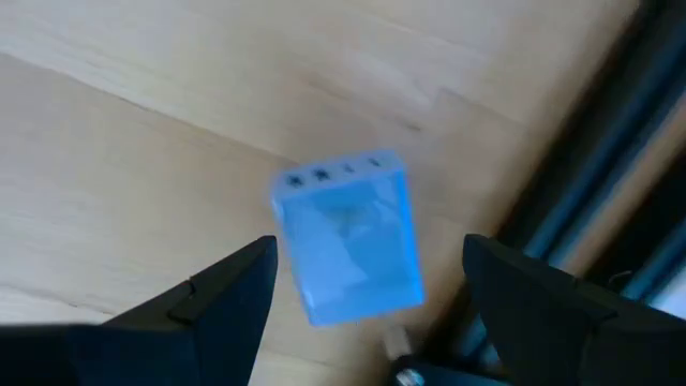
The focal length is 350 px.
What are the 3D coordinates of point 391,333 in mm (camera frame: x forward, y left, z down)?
(171, -25, 71)

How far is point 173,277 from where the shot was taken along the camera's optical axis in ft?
0.495

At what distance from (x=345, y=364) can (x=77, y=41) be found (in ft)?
0.581

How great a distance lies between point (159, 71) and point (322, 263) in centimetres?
8.8

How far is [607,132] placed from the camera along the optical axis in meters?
0.125

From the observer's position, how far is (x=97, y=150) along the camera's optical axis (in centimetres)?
12.8

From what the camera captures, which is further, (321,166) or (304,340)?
(304,340)

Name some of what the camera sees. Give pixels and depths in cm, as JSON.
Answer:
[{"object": "lavender block", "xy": [348, 241], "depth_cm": 12.2}]

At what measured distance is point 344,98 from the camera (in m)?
0.129

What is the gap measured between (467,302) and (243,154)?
0.390ft

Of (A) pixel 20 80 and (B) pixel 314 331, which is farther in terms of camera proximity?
(B) pixel 314 331

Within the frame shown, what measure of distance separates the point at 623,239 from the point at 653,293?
27 mm

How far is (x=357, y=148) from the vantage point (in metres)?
0.137

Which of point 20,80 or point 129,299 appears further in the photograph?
point 129,299

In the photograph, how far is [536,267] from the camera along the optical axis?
80 millimetres

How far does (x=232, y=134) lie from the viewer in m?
0.131

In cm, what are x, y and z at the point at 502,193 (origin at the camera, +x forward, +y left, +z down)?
(15.0, -6.9, 0.1)

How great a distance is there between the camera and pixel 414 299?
13.3 centimetres
